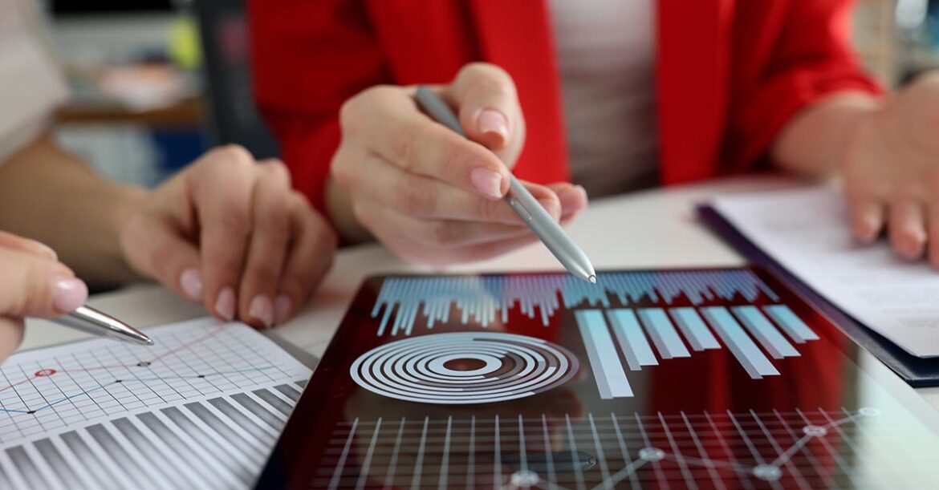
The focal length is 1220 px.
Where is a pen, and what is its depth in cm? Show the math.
Location: (520, 199)
Edges: (419, 87), (595, 281)
Span in pixels = √((595 − 419)² + (281 − 87)²) = 262 px
Physical span ≈ 11.0 cm
Depth = focal length × physical span ÷ span in pixels = 1220 × 11.0 ÷ 262 = 51.2 cm
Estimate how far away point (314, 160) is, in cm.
74.7
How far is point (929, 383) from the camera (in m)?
0.471
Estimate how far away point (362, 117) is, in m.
0.582
